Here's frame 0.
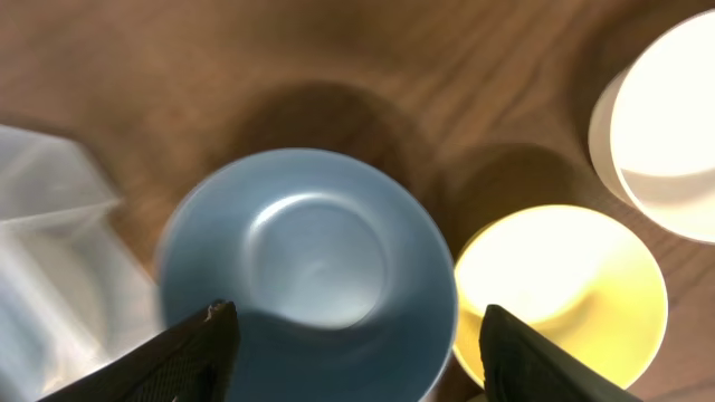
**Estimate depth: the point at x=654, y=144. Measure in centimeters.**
23.1 centimetres

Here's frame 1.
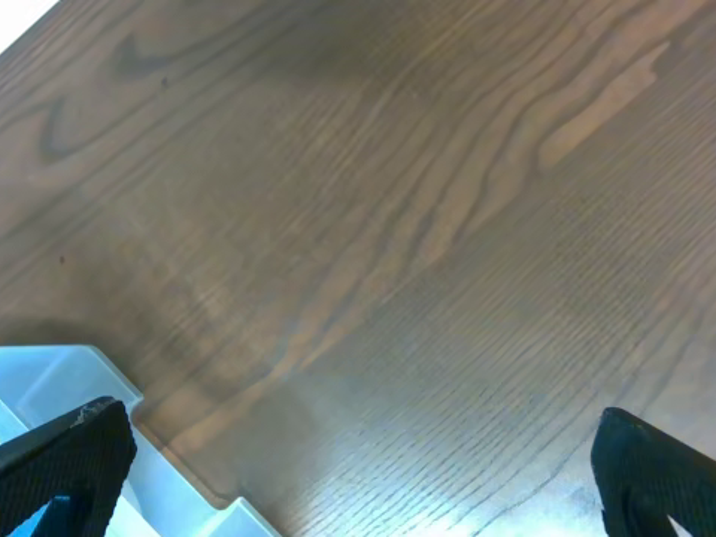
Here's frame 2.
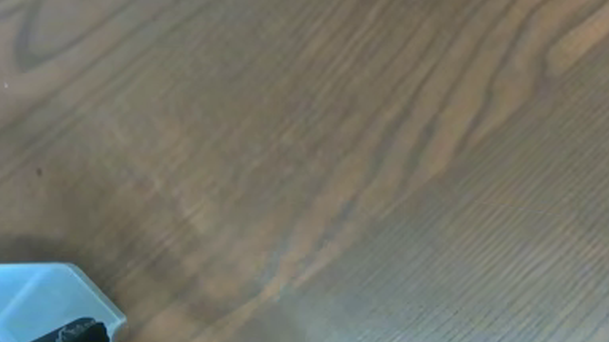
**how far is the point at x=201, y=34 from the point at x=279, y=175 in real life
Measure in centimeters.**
11.6 centimetres

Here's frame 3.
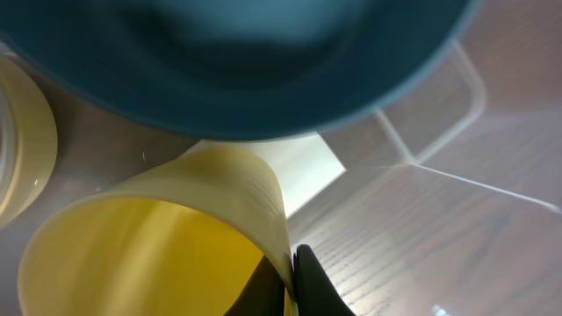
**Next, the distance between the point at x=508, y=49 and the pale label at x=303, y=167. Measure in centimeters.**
17.6 centimetres

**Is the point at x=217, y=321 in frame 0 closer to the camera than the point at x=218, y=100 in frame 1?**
Yep

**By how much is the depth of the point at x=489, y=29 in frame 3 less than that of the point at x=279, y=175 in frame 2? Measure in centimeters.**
15.5 centimetres

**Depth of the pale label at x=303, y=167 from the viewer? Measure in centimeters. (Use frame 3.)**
18.4 centimetres

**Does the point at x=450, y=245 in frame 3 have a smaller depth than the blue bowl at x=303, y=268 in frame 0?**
Yep

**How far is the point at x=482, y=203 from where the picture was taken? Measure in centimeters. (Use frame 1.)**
34.0 centimetres

